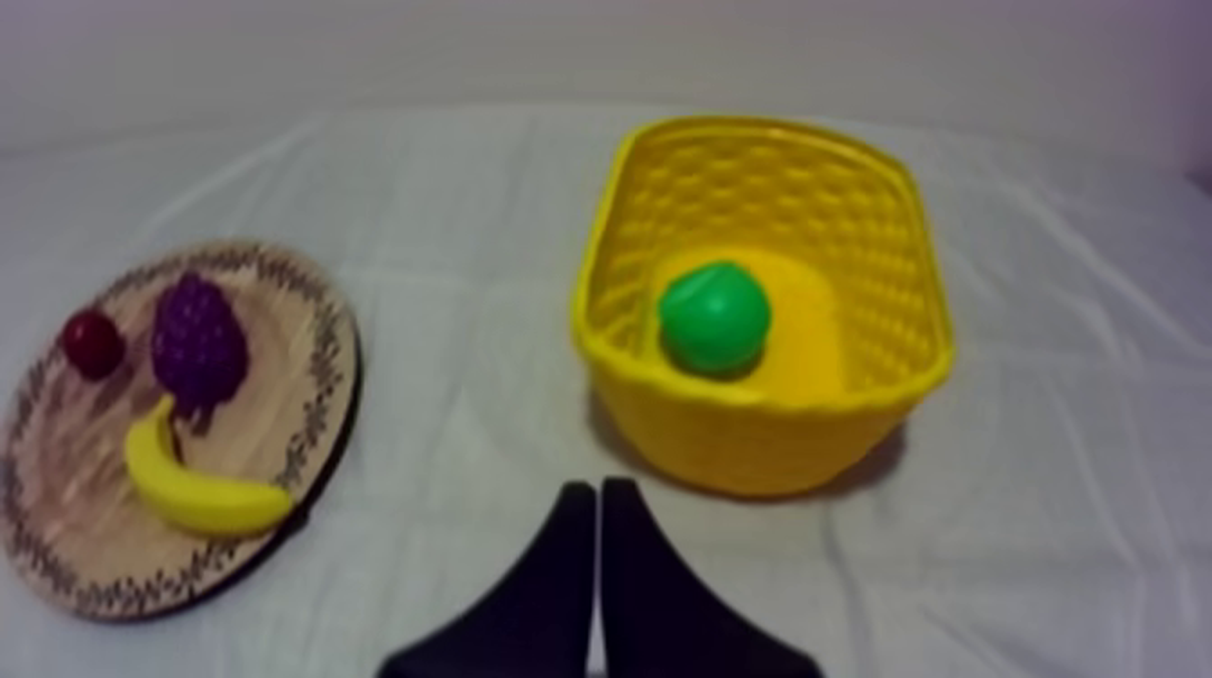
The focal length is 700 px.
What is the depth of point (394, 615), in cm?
31.8
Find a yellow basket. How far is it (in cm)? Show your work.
Pixel: (776, 437)
Endpoints: (581, 263), (954, 356)
Span in the image = sqrt((954 - 581)^2 + (356 - 263)^2) = 384 px
Physical span ≈ 17.9 cm
Distance from the camera = focal length * physical span / span in the image = 700 * 17.9 / 384 = 32.6 cm
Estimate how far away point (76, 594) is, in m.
0.297
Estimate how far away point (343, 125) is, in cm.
59.3
